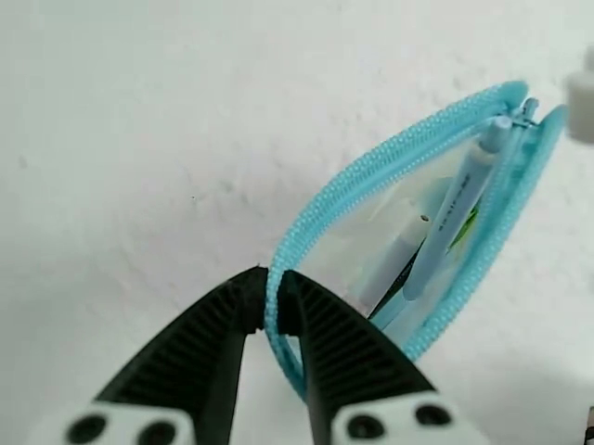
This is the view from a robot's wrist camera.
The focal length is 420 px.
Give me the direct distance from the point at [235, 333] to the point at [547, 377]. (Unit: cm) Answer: 26.9
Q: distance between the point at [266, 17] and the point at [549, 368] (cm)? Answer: 33.4
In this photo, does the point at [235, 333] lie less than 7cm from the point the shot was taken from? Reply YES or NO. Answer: NO
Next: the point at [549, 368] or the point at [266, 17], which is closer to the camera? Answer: point at [549, 368]
